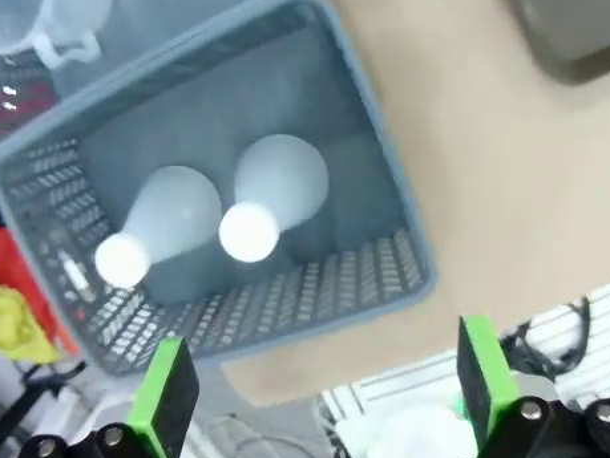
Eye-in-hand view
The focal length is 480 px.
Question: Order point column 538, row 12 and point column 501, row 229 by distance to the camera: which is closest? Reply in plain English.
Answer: point column 538, row 12

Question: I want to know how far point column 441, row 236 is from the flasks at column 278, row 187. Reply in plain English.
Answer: Looks like 18.7 cm.

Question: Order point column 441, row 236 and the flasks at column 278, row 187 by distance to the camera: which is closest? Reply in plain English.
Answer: The flasks at column 278, row 187 is the nearer one.

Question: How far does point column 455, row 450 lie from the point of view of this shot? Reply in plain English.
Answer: Depth: 61.2 cm.

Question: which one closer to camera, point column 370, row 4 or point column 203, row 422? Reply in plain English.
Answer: Point column 370, row 4 is nearer the lens.

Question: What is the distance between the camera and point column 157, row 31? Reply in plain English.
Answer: Close to 40.4 cm.

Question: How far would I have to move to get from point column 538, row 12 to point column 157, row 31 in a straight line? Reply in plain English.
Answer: Close to 34.5 cm.

